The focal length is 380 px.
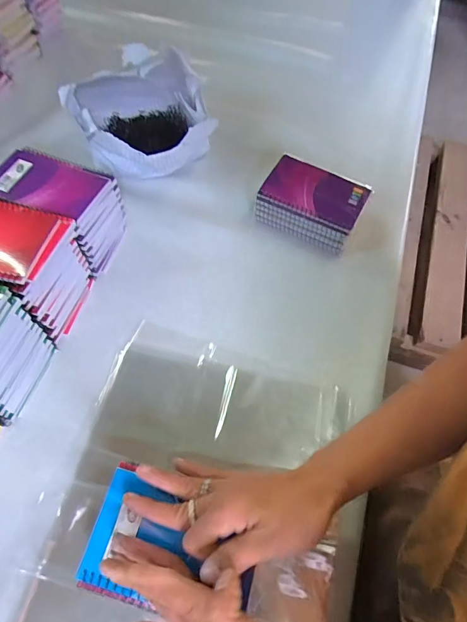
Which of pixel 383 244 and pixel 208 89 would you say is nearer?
pixel 383 244

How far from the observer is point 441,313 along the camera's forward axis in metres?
1.194

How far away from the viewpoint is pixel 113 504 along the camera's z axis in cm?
31.5

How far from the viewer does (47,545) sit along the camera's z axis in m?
0.344

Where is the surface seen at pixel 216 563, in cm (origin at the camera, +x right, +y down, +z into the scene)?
(-1.2, 17.4, 26.5)

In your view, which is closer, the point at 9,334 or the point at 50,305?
the point at 9,334

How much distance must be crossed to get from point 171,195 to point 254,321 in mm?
239

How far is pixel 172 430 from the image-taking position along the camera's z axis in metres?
0.400

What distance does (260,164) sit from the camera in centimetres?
60.2

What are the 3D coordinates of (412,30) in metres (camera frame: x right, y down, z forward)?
(0.380, -0.595, 0.816)

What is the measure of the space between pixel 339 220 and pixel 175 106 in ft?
1.171

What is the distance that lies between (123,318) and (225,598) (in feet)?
1.027

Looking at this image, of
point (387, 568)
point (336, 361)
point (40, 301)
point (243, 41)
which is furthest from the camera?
point (243, 41)

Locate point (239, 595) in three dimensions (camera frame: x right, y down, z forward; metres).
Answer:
(0.004, 0.173, 0.235)

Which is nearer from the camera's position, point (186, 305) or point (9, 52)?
point (186, 305)

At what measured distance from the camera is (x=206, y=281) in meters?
0.501

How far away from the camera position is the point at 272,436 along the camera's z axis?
405mm

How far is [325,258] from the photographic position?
0.522 m

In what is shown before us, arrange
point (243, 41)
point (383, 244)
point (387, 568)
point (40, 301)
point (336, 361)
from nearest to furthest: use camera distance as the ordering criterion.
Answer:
point (387, 568), point (40, 301), point (336, 361), point (383, 244), point (243, 41)

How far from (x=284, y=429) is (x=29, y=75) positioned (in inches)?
30.02

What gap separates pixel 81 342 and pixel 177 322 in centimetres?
11.2

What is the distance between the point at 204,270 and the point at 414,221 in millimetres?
1169

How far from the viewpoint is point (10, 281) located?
0.358 m
